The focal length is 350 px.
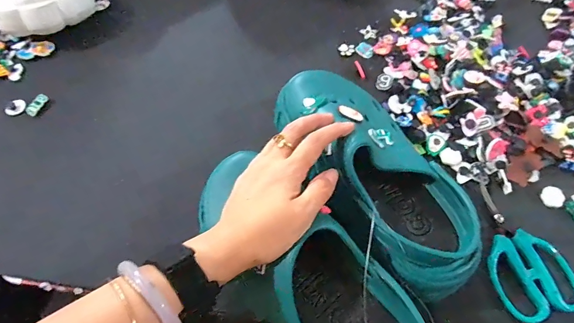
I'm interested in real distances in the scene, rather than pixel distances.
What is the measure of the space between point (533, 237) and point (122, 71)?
1.935ft

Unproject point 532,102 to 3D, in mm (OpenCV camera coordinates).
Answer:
(310, -75, 443)

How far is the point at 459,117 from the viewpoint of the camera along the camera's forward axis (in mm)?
430

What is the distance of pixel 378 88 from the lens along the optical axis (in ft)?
1.551

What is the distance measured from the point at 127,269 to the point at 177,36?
18.16 inches

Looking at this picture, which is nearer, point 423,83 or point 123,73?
point 423,83

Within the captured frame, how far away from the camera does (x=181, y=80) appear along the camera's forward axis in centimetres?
57.7

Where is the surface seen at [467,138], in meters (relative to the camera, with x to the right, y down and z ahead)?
(0.217, -0.027, 0.421)

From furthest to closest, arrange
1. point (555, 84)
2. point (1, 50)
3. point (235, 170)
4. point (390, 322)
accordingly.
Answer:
point (1, 50)
point (555, 84)
point (235, 170)
point (390, 322)

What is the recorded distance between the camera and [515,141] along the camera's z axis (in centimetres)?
42.1

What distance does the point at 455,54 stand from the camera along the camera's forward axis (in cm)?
48.7

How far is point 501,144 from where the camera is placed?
409mm

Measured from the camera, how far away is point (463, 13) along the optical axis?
1.796ft

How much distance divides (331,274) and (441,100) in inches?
11.04

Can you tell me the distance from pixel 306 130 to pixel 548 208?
302mm

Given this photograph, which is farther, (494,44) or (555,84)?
(494,44)

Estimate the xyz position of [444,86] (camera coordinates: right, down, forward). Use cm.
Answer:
(20.5, -9.8, 45.7)

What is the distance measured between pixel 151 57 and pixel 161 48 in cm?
2.3

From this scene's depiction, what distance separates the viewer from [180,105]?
577mm

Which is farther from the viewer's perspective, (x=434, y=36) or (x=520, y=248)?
(x=434, y=36)

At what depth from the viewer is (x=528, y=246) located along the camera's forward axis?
36.3 centimetres

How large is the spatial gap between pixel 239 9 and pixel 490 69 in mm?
399

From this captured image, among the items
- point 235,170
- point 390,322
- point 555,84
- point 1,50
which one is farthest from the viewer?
point 1,50
